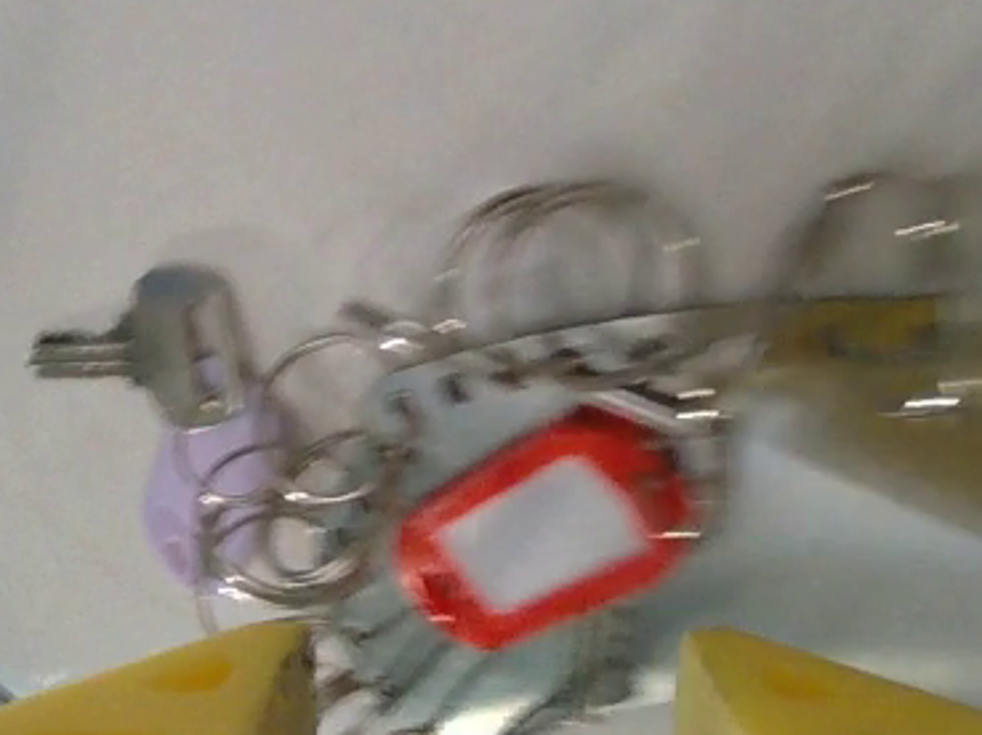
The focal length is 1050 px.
The key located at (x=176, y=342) is placed, relative to the red tag, to the left in this shot.
For the red tag versus the key in the camera frame, the vertical direction is down.
